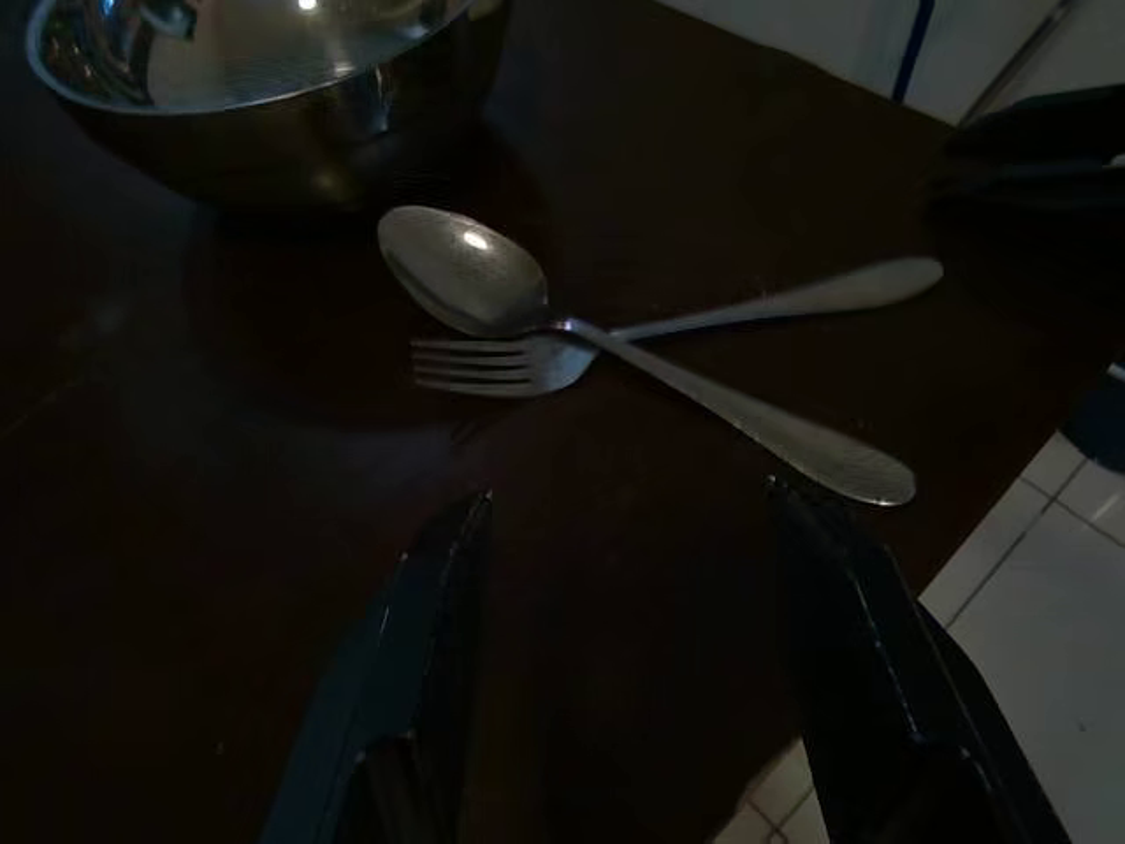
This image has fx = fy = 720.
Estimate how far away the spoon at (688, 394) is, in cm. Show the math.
Actual size ~ 17.7 cm
Endpoints: (379, 228), (892, 505)
Size in pixels = sqrt((892 - 379)**2 + (505 - 228)**2) = 583 px
Depth = focal length * actual size / size in pixels = 720 * 17.7 / 583 = 21.9 cm
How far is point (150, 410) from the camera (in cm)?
23.5
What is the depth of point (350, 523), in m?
0.204
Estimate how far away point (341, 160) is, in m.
0.228
